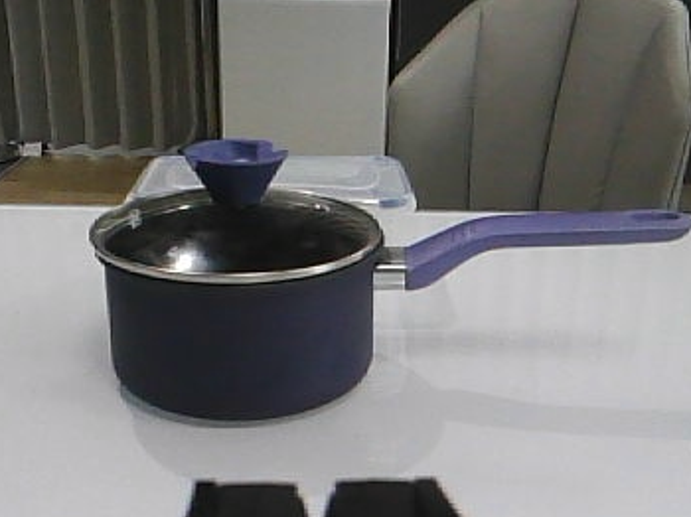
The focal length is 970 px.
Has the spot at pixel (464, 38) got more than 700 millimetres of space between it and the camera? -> yes
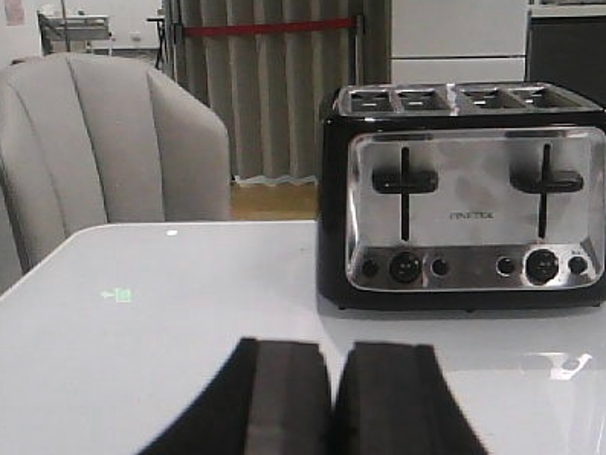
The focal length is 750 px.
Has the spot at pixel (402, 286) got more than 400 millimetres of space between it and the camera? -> yes
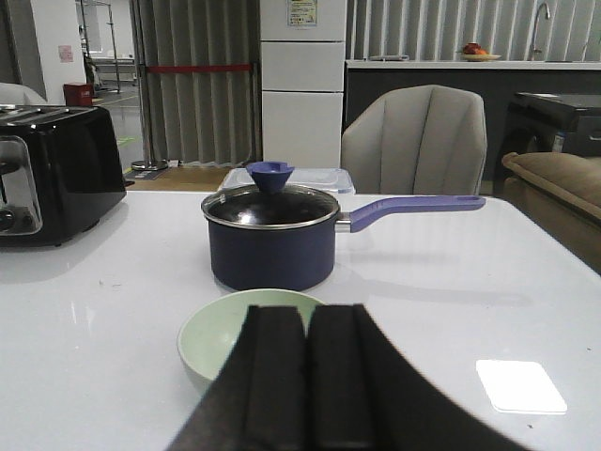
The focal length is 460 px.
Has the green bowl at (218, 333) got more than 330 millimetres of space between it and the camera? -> yes
